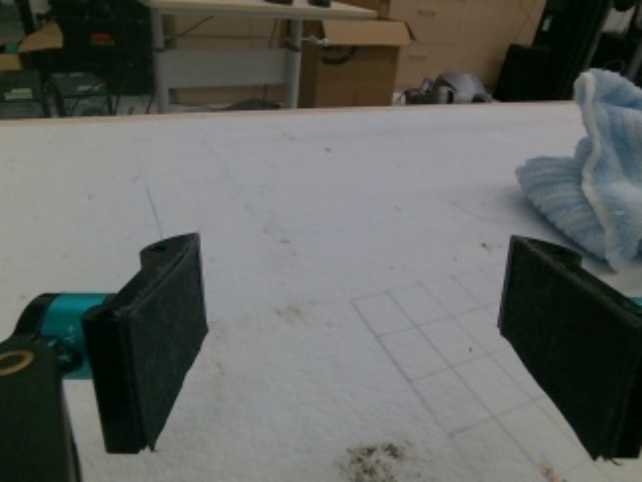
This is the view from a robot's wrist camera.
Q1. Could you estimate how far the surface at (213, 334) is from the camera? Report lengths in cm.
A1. The depth of the surface at (213, 334) is 17.2 cm.

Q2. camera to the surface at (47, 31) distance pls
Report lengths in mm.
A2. Measured from the camera, the surface at (47, 31) is 1875 mm away.

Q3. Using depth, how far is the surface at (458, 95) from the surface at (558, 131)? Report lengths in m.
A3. Going straight from the surface at (458, 95) to the surface at (558, 131) covers 2.178 m.

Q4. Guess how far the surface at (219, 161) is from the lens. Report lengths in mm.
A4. The range from the camera to the surface at (219, 161) is 313 mm.

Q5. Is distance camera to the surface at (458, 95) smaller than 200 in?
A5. Yes.

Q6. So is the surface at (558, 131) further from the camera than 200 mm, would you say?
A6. Yes.

